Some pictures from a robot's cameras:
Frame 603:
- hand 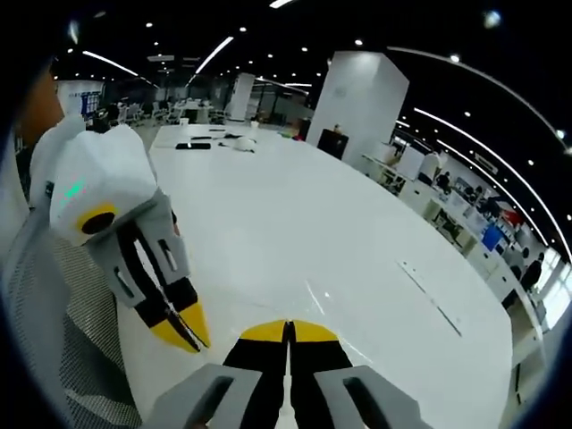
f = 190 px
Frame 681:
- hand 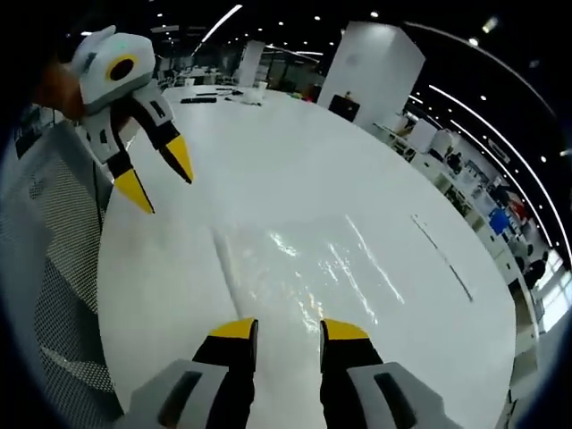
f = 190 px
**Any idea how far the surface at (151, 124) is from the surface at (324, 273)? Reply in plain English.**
Best guess: 0.254 m.

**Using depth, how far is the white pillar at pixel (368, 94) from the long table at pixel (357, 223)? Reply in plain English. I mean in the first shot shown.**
Roughly 2.225 m in a straight line.

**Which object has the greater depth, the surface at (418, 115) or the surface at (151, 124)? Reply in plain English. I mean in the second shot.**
The surface at (418, 115), it's more distant.

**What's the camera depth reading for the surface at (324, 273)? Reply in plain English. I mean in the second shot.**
It's 0.217 m away.

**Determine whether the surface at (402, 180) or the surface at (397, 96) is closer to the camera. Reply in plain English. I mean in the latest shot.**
That would be the surface at (402, 180).

